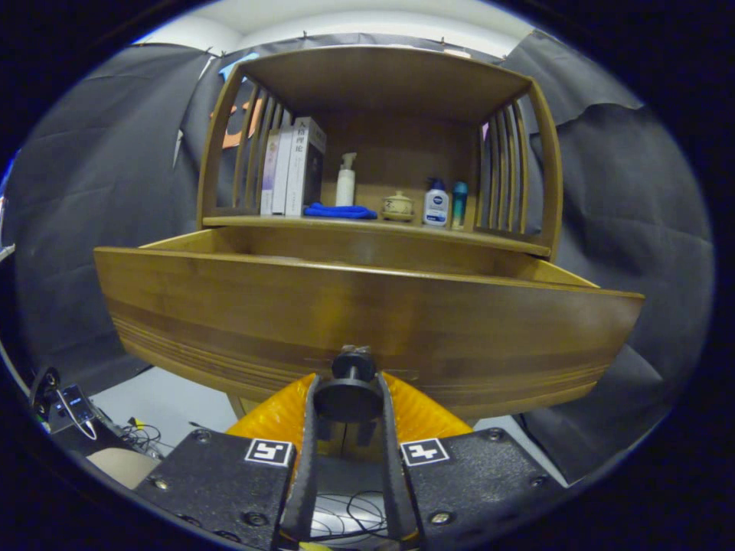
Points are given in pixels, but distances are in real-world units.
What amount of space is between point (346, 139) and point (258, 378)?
659 millimetres

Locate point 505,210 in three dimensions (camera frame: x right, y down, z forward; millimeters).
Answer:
(297, -160, 449)

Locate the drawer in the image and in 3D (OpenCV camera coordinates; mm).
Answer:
(361,314), at (-3, 24, 134)

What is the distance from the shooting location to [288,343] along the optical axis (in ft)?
0.459

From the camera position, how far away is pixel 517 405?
6.35 inches

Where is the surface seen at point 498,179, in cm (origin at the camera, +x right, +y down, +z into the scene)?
(29.9, -24.8, 45.7)

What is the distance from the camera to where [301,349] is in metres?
0.141

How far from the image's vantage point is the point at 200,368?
14.9 centimetres

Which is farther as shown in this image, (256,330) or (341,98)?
(341,98)

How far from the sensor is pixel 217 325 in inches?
5.42

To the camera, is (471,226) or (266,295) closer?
(266,295)

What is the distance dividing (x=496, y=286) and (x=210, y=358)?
20.2cm

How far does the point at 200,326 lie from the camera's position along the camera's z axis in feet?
0.454

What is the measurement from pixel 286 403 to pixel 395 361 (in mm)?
73

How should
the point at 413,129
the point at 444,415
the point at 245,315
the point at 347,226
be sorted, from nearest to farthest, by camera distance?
the point at 444,415
the point at 245,315
the point at 347,226
the point at 413,129

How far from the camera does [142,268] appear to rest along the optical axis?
128 millimetres

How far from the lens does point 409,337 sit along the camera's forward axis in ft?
0.454

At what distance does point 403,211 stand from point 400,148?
0.712 feet
